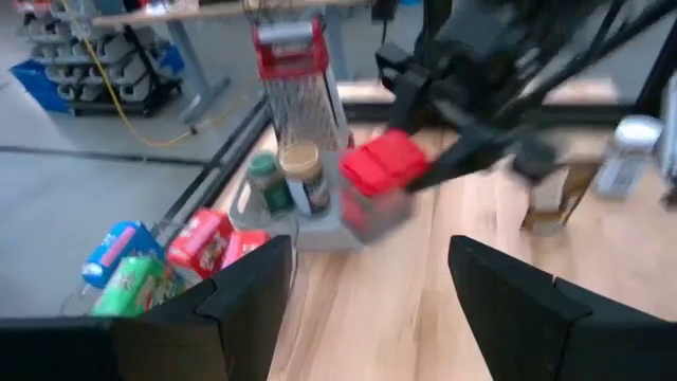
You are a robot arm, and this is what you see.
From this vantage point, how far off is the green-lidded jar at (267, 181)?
51.3 centimeters
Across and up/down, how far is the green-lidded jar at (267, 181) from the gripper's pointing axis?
Left: 12.3 centimeters and down: 10.2 centimeters
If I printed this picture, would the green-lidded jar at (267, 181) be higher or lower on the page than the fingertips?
Higher
